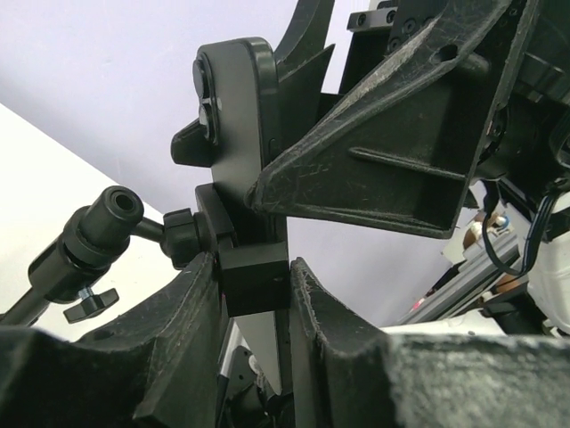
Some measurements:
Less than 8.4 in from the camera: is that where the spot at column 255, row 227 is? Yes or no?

Yes

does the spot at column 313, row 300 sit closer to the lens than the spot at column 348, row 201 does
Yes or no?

Yes

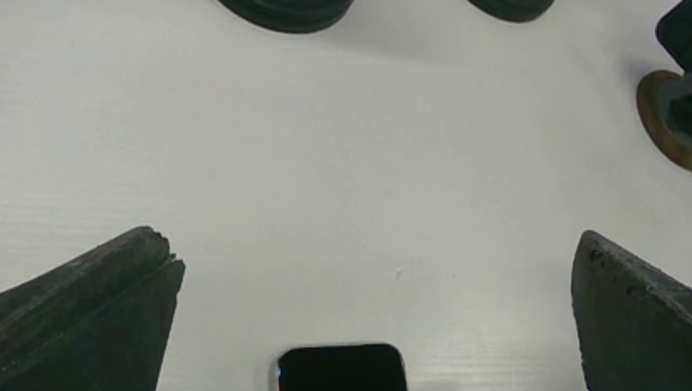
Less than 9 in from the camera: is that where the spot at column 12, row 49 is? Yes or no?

No

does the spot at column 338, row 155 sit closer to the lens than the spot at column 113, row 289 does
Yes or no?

No

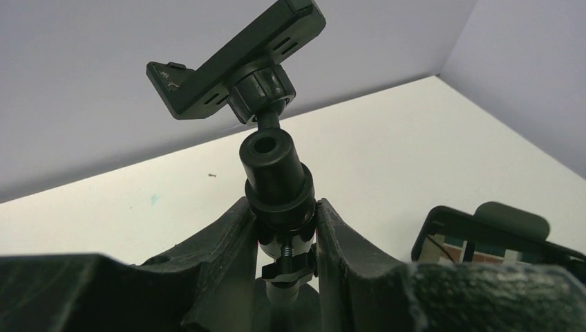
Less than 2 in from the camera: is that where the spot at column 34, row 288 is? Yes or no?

Yes

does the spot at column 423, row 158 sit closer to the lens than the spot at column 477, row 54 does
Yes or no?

Yes

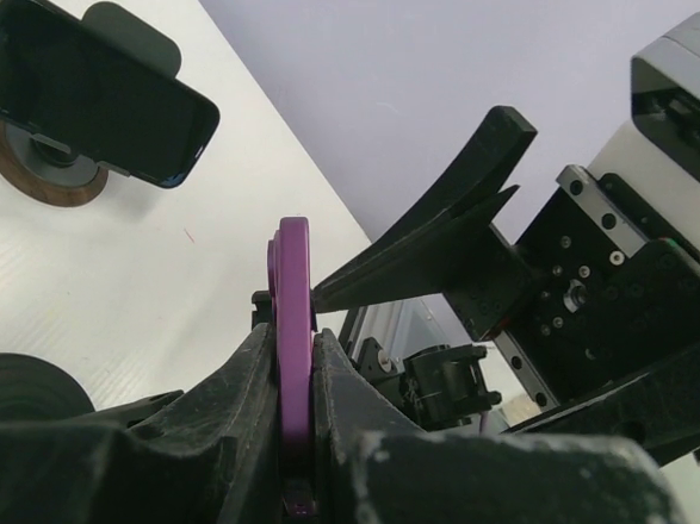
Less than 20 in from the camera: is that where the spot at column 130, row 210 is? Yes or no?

Yes

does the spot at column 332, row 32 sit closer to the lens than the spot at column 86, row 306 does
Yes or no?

No

